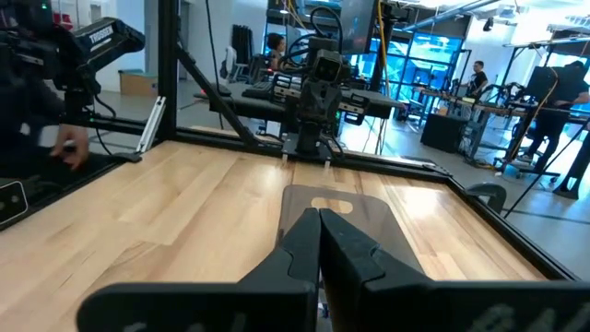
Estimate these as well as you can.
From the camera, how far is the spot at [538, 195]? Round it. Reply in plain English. About 3.6 metres.
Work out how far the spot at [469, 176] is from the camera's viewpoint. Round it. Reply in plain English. About 3.8 metres.
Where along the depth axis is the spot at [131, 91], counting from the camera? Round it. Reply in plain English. Looks like 4.7 metres.
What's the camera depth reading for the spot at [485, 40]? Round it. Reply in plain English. It's roughly 4.8 metres from the lens.
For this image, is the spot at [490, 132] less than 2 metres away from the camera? no
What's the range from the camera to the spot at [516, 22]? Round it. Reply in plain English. Close to 4.6 metres.
